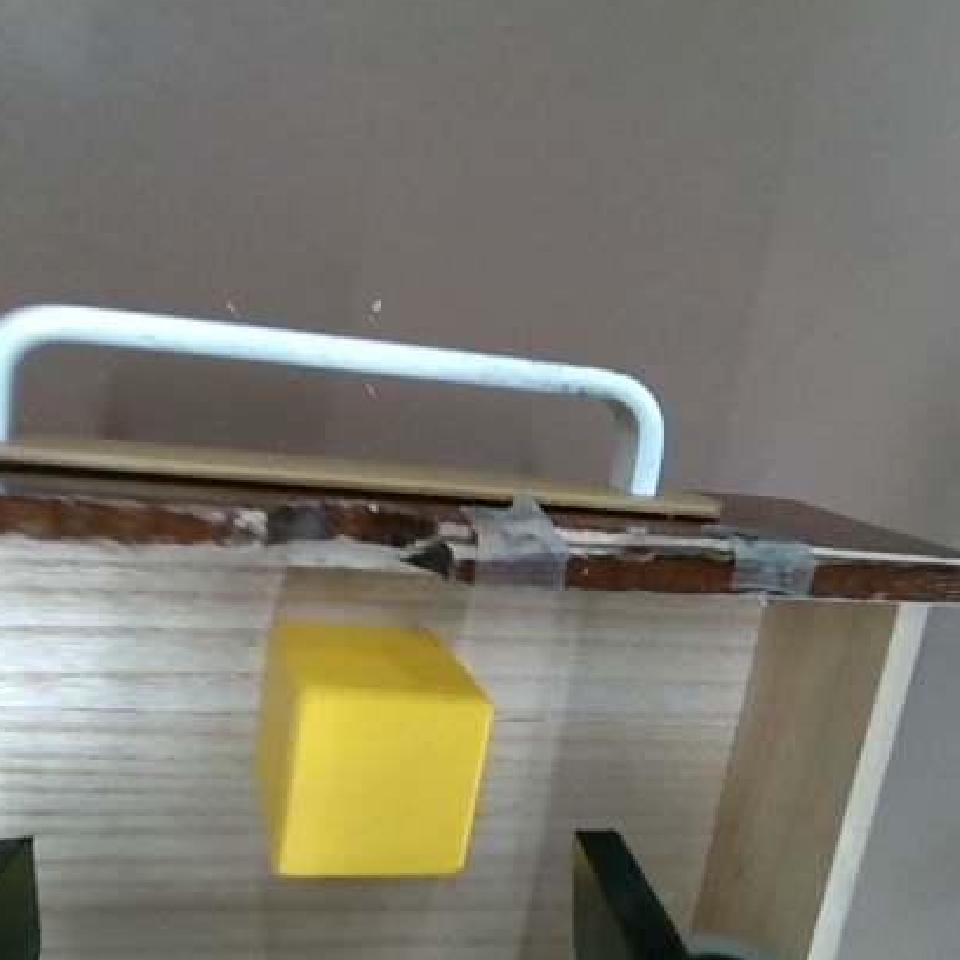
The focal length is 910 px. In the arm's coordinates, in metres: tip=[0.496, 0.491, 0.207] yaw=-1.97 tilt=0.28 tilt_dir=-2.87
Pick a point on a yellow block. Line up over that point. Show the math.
Yellow block: pixel (375, 721)
Where the gripper would land: (282, 722)
Gap right in the image: about 0.019 m
Gap up in the image: about 0.003 m
Image right, in the arm's axes = (cos(yaw), sin(yaw)) = (cos(-1.97), sin(-1.97)) = (-0.389, -0.921)
Image up, in the arm's axes = (-sin(yaw), cos(yaw)) = (0.921, -0.389)
Move = gap right * image right + gap up * image up = 0.019 * (-0.389, -0.921) + 0.003 * (0.921, -0.389) = (-0.005, -0.019) m
New position = tip + move = (0.496, 0.491) + (-0.005, -0.019) = (0.491, 0.472) m
Length of the move = sqrt((-0.005)^2 + (-0.019)^2) = 0.01965 m
Already lined up (within 0.02 m)? 0.01965 < 0.02, so yes
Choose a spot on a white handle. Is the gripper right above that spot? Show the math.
White handle: pixel (24, 328)
Where the gripper would land: (282, 722)
Gap right in the image: about -0.048 m
Gap up in the image: about 0.086 m
Image right, in the arm's axes = (cos(yaw), sin(yaw)) = (cos(-1.97), sin(-1.97)) = (-0.389, -0.921)
Image up, in the arm's axes = (-sin(yaw), cos(yaw)) = (0.921, -0.389)
Move = gap right * image right + gap up * image up = -0.048 * (-0.389, -0.921) + 0.086 * (0.921, -0.389) = (0.098, 0.011) m
New position = tip + move = (0.496, 0.491) + (0.098, 0.011) = (0.594, 0.502) m
Length of the move = sqrt(0.098^2 + 0.011^2) = 0.099 m
Lined up (within 0.02 m)? 0.099 >= 0.02, so no
